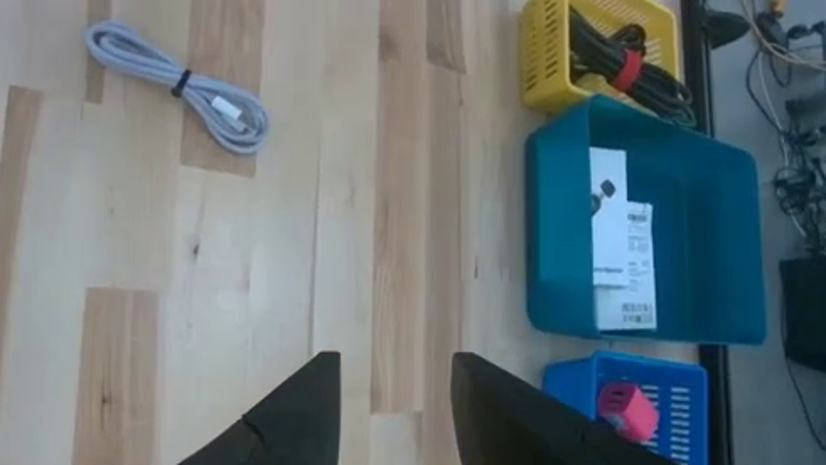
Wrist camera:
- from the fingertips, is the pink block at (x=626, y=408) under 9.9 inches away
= Nope.
